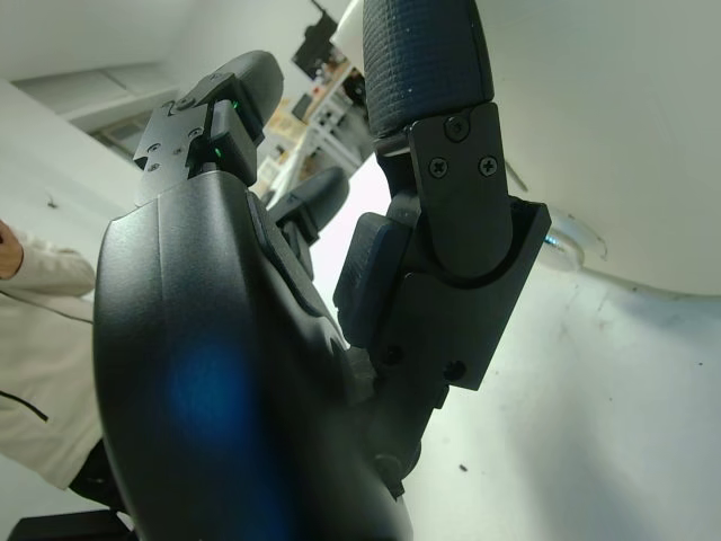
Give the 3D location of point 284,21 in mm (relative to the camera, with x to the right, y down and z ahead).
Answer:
(-599, -2134, 2967)

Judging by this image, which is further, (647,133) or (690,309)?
(690,309)

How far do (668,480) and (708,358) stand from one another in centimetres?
5.1

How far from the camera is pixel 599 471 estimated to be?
0.136 m

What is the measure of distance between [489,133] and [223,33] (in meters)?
3.948

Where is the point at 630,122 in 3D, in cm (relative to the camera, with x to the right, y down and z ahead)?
(8.0, -4.0, 9.4)

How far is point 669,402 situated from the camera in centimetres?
13.2

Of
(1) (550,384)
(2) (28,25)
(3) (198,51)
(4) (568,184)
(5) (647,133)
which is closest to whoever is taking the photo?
(5) (647,133)

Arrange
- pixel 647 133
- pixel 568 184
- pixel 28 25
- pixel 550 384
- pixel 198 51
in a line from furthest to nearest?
pixel 198 51 > pixel 28 25 > pixel 550 384 > pixel 568 184 > pixel 647 133

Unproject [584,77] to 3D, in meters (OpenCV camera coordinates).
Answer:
(0.065, -0.051, 0.092)

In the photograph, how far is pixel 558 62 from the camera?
0.093 metres

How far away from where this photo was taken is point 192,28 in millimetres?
3206

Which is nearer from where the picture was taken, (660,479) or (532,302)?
(660,479)

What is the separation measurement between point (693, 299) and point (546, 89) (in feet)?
0.407

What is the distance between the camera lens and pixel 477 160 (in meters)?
0.067

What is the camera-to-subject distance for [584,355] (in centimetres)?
16.7

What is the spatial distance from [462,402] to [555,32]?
185mm

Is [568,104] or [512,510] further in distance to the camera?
[512,510]

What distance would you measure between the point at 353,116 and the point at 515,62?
2909 mm

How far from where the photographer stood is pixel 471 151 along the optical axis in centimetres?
6.7

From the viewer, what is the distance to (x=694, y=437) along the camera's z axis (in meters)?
0.120

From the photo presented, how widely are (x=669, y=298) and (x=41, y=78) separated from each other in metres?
3.707

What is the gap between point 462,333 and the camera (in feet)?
0.250
